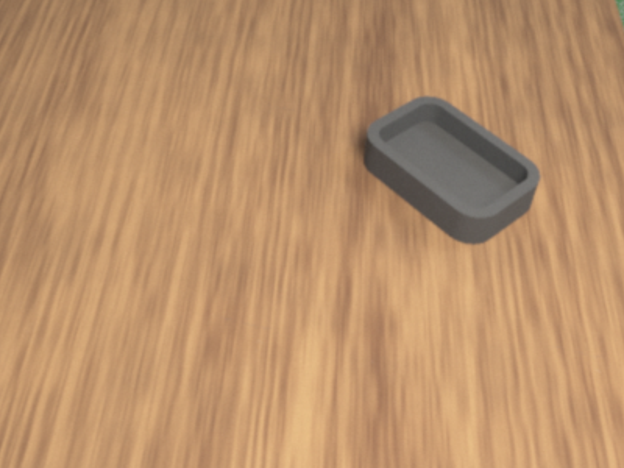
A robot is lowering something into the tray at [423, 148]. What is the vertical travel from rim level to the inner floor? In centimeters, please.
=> 1.8 cm.
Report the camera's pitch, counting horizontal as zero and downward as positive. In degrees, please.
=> 48 degrees.
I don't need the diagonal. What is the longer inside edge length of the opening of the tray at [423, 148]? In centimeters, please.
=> 9.6 cm.
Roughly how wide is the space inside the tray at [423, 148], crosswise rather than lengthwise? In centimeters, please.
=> 6.0 cm.
